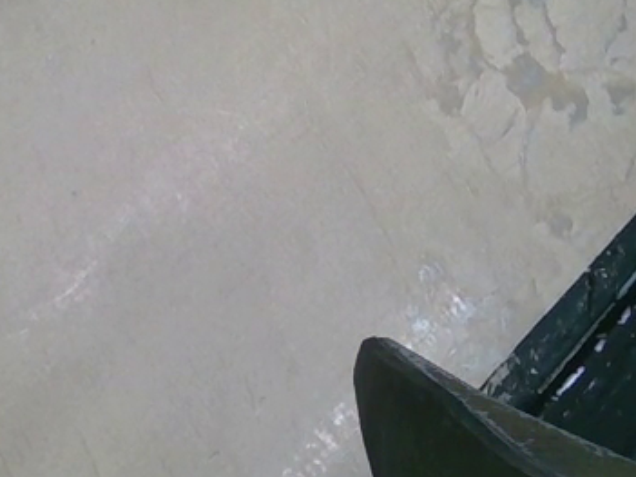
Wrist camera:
z offset pixel (611, 89) from pixel (491, 387): 0.06 meters.
farther one between pixel (564, 115) and pixel (316, 282): Pixel (564, 115).
distance from camera to pixel (236, 180): 0.35 meters.
